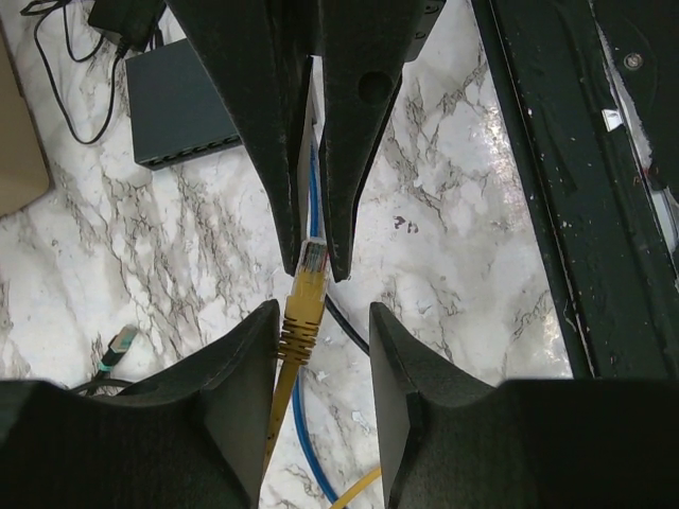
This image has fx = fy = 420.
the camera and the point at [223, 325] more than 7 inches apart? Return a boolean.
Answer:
true
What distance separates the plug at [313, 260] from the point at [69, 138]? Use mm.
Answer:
It comes to 385 millimetres.
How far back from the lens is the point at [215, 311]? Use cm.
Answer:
It's roughly 34.8 centimetres from the lens.
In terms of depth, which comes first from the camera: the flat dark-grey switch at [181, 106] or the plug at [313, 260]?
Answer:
That's the plug.
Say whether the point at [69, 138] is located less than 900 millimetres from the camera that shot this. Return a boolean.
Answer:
true
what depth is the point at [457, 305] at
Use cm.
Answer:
Approximately 30.4 centimetres.
